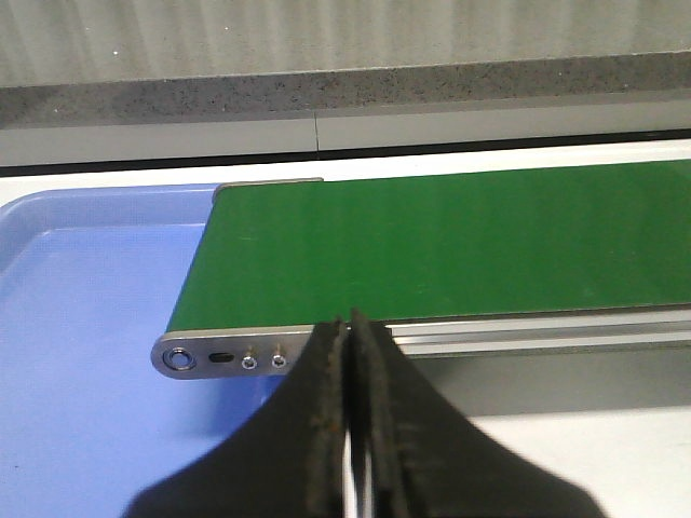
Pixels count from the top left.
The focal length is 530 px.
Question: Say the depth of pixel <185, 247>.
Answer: Around 420 mm.

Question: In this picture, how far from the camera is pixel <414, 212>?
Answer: Around 329 mm.

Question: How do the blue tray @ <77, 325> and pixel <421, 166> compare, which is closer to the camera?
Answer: That's the blue tray @ <77, 325>.

